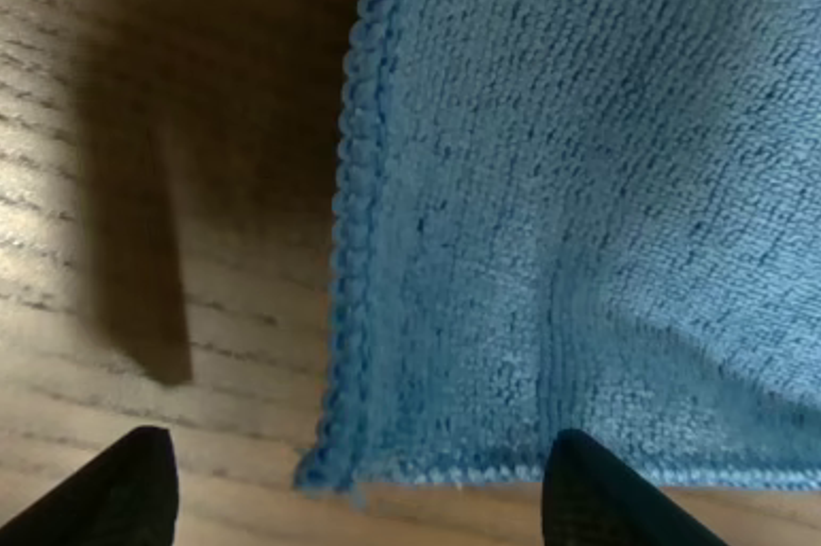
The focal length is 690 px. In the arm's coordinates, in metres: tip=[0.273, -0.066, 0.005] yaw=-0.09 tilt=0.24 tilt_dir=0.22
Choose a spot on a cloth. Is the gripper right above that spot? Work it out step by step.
Cloth: pixel (681, 207)
Going straight down, the gripper lands at: (323, 385)
Gap right in the picture ≈ 0.056 m
Gap up in the picture ≈ 0.029 m
Picture right, in the arm's axes = (cos(yaw), sin(yaw)) = (cos(-0.09), sin(-0.09)) = (0.996, -0.090)
Picture up, in the arm's axes = (-sin(yaw), cos(yaw)) = (0.090, 0.996)
Move = gap right * picture right + gap up * picture up = 0.056 * (0.996, -0.090) + 0.029 * (0.090, 0.996) = (0.058, 0.024) m
New position = tip + move = (0.273, -0.066) + (0.058, 0.024) = (0.331, -0.042) m
Length of the move = sqrt(0.058^2 + 0.024^2) = 0.063 m
Lined up (within 0.02 m)? 0.063 >= 0.02, so no
